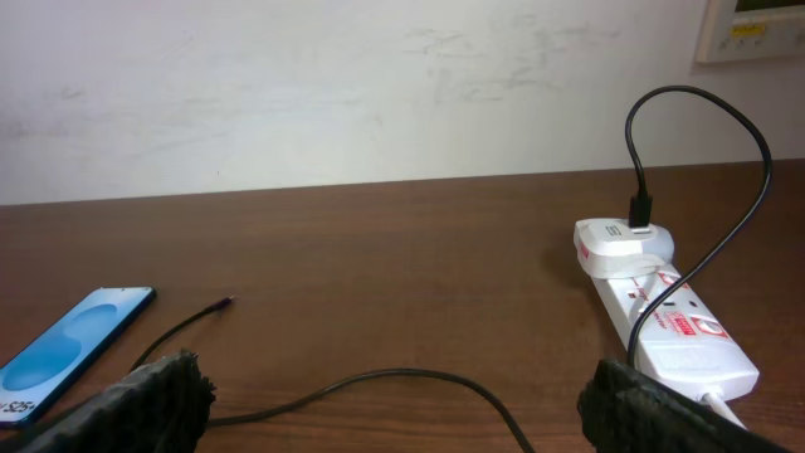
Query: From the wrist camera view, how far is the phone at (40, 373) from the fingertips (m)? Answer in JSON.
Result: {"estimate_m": 0.393}
